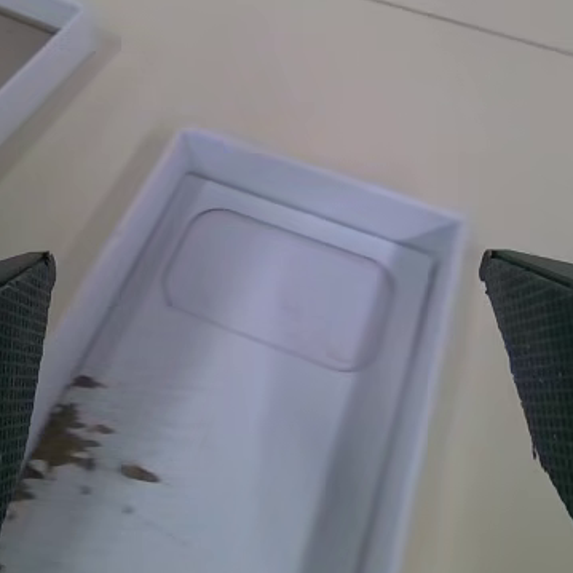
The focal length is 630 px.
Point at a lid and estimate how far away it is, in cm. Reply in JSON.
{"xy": [240, 391], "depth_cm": 17.9}
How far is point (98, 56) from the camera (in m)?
0.252
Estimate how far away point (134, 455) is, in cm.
16.7
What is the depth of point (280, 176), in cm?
20.6
